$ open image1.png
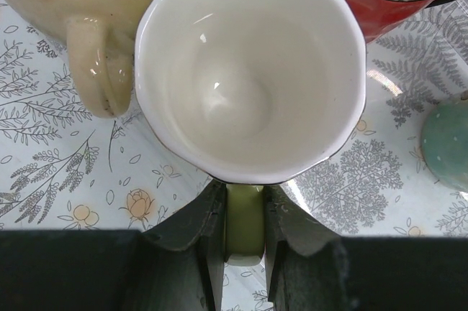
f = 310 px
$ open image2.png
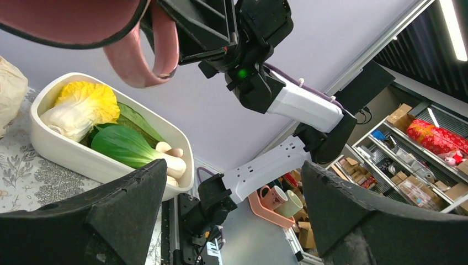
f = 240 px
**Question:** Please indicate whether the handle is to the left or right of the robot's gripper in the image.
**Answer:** left

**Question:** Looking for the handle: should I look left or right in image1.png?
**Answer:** left

